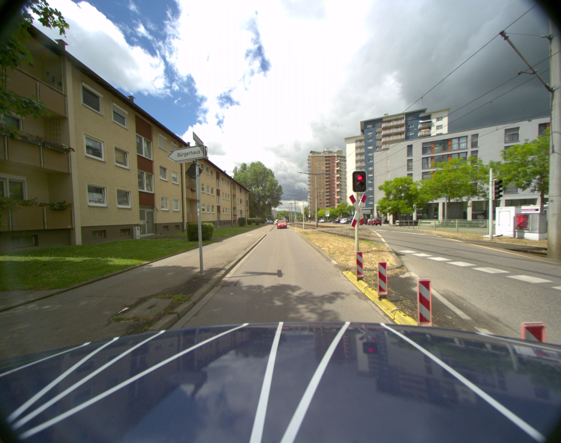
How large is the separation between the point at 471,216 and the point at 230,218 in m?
43.9

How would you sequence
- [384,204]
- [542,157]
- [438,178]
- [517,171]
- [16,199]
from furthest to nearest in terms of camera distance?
1. [384,204]
2. [438,178]
3. [517,171]
4. [542,157]
5. [16,199]

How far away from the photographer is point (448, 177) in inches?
785

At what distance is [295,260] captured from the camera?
821 centimetres

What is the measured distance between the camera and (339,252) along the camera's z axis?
8.78 m

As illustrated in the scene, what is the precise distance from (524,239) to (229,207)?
37061mm

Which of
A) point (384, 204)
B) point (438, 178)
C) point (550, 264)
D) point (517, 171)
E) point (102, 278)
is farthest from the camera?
point (384, 204)

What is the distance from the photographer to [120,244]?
11638mm

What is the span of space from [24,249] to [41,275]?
17.0 ft

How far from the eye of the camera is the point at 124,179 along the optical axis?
13479 mm

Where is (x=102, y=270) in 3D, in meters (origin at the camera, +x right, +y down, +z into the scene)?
(-5.49, 1.42, 6.05)

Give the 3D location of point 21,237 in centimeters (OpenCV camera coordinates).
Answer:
(-1078, 55, 815)

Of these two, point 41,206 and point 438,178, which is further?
point 438,178

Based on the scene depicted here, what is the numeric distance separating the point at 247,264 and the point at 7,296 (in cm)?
560

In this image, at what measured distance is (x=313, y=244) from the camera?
12143mm

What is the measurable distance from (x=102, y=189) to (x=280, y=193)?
5857 centimetres

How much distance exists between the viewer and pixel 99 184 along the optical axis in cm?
1168

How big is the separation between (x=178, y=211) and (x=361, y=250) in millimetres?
18275

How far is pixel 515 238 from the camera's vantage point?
11.7 metres

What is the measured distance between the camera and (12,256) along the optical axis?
7.36 meters

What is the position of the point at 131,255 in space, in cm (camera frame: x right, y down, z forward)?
(-650, 136, 855)

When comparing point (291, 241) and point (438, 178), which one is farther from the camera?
point (438, 178)

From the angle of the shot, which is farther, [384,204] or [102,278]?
[384,204]
